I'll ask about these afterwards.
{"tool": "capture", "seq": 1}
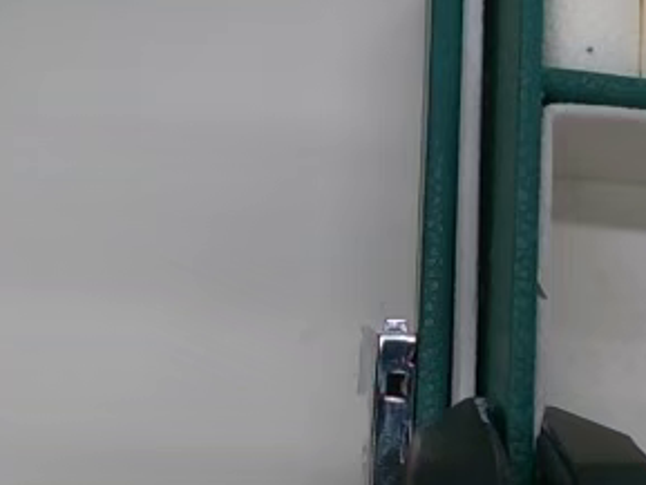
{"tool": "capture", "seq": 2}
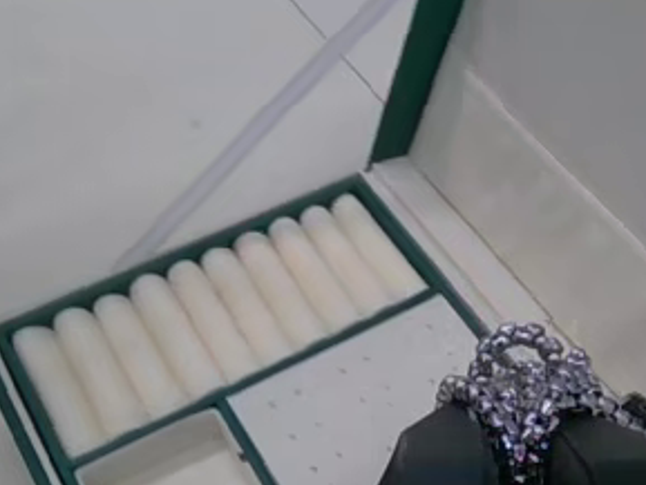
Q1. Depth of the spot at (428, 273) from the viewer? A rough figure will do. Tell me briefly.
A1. Looks like 33 centimeters.

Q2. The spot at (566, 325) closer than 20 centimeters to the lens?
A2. no

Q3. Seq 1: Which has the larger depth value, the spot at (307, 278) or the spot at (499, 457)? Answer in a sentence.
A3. My answer is the spot at (307, 278).

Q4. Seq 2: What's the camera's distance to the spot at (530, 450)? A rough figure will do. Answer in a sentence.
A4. It's roughly 9 centimeters from the lens.

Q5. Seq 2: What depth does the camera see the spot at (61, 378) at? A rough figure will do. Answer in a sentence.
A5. That's 30 centimeters.

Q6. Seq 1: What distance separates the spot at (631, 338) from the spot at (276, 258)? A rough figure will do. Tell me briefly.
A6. About 7 centimeters, straight-line.

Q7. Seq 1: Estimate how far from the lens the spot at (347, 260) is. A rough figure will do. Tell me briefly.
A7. Looks like 17 centimeters.

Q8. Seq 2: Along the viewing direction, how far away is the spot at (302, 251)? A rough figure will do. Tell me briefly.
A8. 33 centimeters, roughly.

